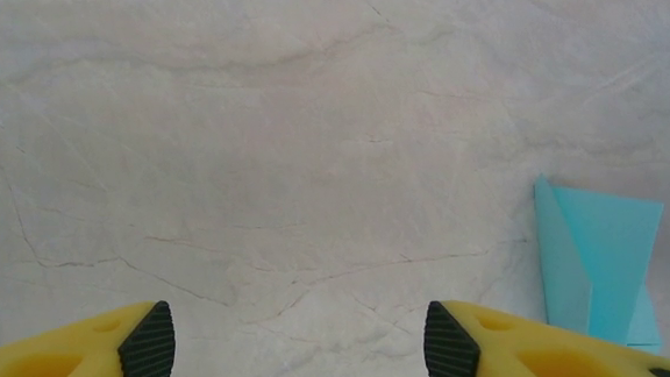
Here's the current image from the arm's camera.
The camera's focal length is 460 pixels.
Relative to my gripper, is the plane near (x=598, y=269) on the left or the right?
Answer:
right
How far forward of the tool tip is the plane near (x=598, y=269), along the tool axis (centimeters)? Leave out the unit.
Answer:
18
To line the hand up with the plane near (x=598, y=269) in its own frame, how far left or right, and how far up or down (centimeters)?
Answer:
21 to the right / 14 down
